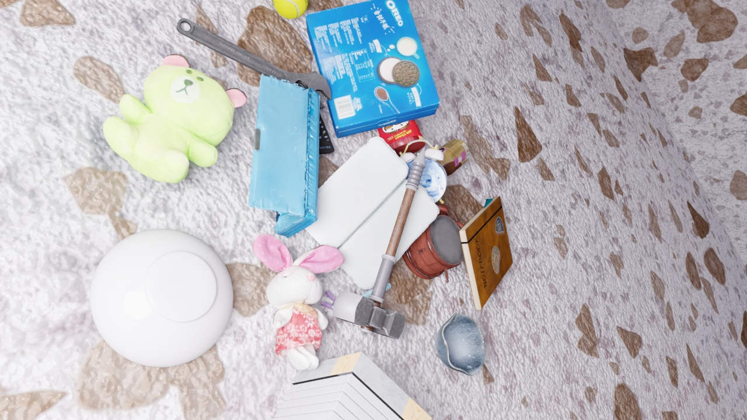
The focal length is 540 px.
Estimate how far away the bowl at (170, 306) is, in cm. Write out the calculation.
Edge pixels: (89, 297), (233, 297)
True size across the line of sight: about 17.8 cm
Apparent size = 233 - 89 = 144 px
Distance = focal length * true size / apparent size = 540 * 17.8 / 144 = 66.8 cm
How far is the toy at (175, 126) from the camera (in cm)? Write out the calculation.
Edge pixels: (202, 72), (141, 174)
True size across the line of sight: about 16.2 cm
Apparent size = sqrt((202 - 141)^2 + (174 - 72)^2) = 119 px
Distance = focal length * true size / apparent size = 540 * 16.2 / 119 = 73.5 cm
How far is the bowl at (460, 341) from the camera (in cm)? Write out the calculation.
Edge pixels: (460, 313), (460, 372)
True size across the line of sight: about 10.7 cm
Apparent size = 372 - 313 = 59 px
Distance = focal length * true size / apparent size = 540 * 10.7 / 59 = 97.9 cm
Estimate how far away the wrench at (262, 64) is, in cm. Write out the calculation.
Edge pixels: (176, 26), (330, 90)
True size across the line of sight: about 27.9 cm
Apparent size = sqrt((330 - 176)^2 + (90 - 26)^2) = 167 px
Distance = focal length * true size / apparent size = 540 * 27.9 / 167 = 90.2 cm
